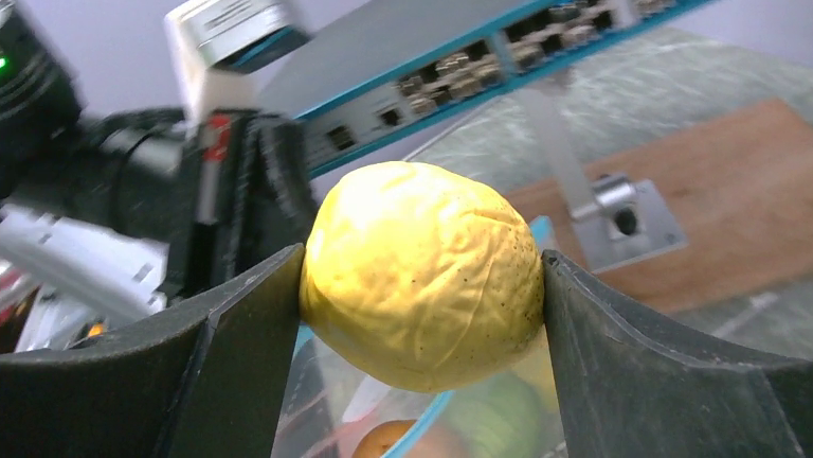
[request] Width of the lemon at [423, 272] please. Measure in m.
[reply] Close to 0.070 metres.
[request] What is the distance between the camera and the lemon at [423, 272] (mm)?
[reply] Around 114 millimetres.
